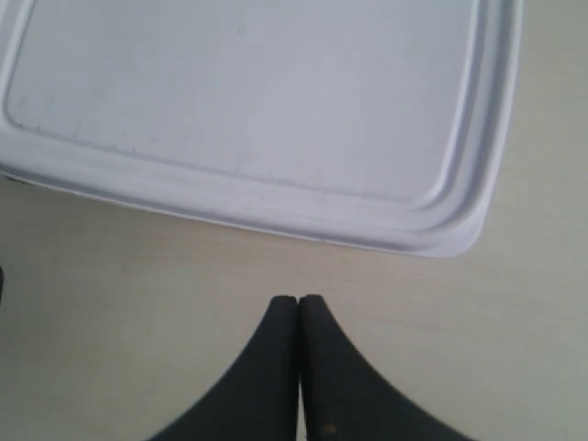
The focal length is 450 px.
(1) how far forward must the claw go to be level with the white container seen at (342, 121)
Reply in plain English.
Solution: Along the gripper's pointing direction, the white container seen at (342, 121) lies ahead of the fingertips by 5.6 cm.
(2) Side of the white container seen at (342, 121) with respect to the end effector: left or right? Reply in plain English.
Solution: To reach the white container seen at (342, 121), the hand has to go right.
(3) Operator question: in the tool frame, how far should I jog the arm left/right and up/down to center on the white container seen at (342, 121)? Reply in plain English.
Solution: To center the white container seen at (342, 121) on the tool axis, the gripper moves 1.6 cm to the right and 4.5 cm up.
